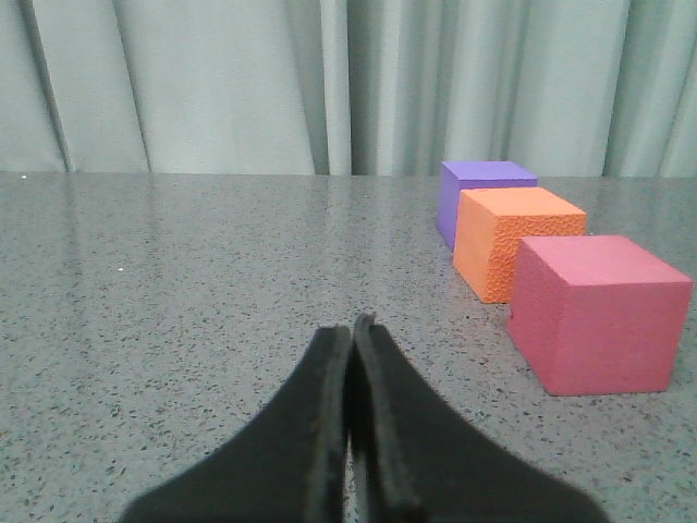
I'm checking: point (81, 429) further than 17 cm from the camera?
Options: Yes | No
Yes
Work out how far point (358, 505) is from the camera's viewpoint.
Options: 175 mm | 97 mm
97 mm
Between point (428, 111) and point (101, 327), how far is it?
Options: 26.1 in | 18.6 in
18.6 in
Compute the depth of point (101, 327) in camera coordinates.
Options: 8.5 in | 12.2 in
12.2 in
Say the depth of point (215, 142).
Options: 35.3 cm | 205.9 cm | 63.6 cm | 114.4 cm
63.6 cm
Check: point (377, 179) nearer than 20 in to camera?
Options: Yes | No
No
